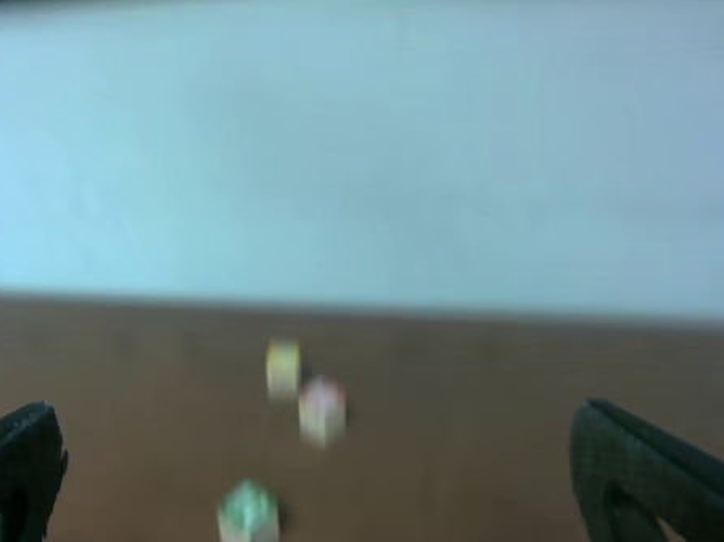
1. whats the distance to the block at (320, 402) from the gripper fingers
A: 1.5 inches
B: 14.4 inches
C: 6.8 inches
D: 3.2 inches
B
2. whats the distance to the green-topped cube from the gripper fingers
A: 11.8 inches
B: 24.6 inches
A
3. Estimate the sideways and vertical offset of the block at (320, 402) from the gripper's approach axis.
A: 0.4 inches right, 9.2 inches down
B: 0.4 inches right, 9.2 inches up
A
